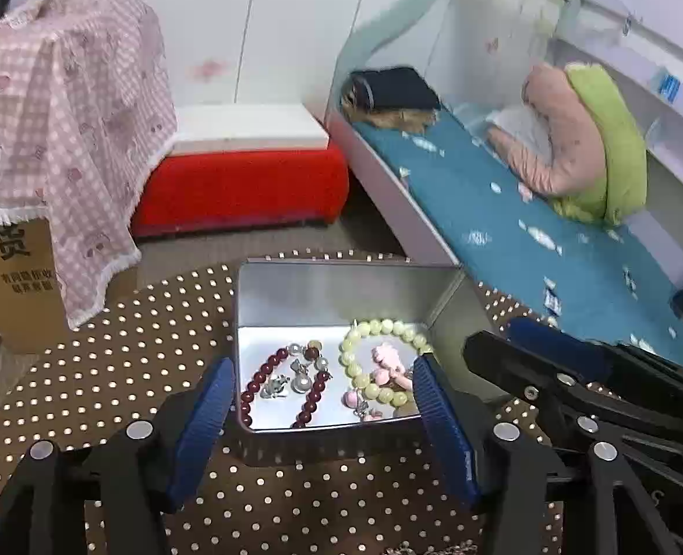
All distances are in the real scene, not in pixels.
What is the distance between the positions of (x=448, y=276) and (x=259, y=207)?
106.8 centimetres

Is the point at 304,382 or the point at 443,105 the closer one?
the point at 304,382

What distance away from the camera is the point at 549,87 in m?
1.089

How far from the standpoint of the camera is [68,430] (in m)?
0.154

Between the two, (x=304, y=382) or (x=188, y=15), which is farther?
(x=188, y=15)

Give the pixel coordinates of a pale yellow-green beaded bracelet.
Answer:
(383, 337)

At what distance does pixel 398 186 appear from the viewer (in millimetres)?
1024

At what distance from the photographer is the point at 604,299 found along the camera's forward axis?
2.835 feet

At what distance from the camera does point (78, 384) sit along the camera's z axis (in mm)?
174

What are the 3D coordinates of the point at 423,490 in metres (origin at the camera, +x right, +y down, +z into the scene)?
(0.050, 0.128, 0.186)

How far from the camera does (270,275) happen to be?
195 mm

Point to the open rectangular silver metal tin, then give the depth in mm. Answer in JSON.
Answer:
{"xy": [336, 287], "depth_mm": 215}

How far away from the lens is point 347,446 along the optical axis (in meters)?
0.163

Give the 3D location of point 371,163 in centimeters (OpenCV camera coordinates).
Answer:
(10.2, -37.3, 114.3)

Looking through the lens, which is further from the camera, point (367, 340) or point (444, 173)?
point (444, 173)

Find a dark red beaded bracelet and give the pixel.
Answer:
(310, 398)

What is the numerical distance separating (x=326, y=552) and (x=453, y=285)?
0.181 m

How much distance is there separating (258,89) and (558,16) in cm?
162.0

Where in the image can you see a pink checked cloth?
[22, 113]

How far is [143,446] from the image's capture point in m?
0.066

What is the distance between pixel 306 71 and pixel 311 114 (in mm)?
198
